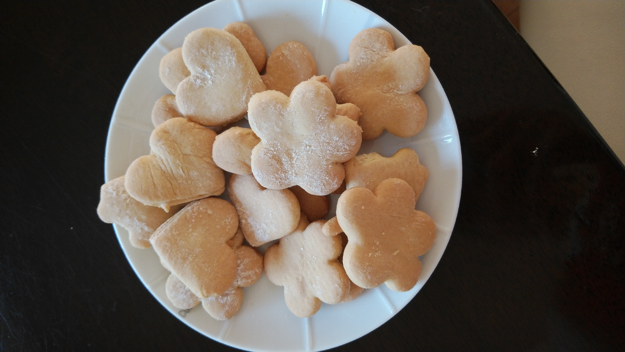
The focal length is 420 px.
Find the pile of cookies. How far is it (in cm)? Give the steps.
Location: (277, 173)
Endpoints: (97, 210), (422, 127)
Apparent span = sqrt((422 - 97)^2 + (210 - 127)^2) = 335 px
Actual span: about 19.4 cm
Depth = focal length * actual span / apparent span = 420 * 19.4 / 335 = 24.3 cm
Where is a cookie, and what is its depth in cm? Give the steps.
Location: (302, 139)
Endpoints: (266, 91), (337, 187)
Apparent span = sqrt((337 - 266)^2 + (187 - 91)^2) = 119 px
Actual span: about 6.4 cm
Depth = focal length * actual span / apparent span = 420 * 6.4 / 119 = 22.6 cm
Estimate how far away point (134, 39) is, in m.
0.28
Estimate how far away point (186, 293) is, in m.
0.26
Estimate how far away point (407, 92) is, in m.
0.24
